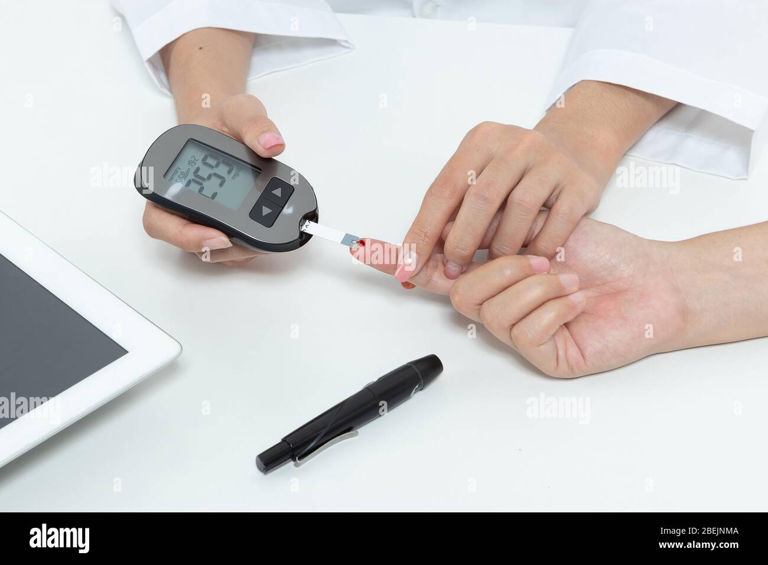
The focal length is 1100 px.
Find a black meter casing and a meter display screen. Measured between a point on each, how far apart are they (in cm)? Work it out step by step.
Black meter casing: at (227, 188), depth ≈ 57.1 cm
Meter display screen: at (212, 174), depth ≈ 57.4 cm
Difference in the image plane ≈ 1.1 cm
Depth difference = 57.4 − 57.1 = 0.3 cm
Total distance = √(difference in the image plane² + depth difference²) = √(1.1² + 0.3²) = 1.1 cm
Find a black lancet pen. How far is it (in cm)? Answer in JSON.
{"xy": [351, 413], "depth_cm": 51.6}
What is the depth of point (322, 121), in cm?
67.6
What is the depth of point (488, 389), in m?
0.543
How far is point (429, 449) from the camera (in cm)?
51.7
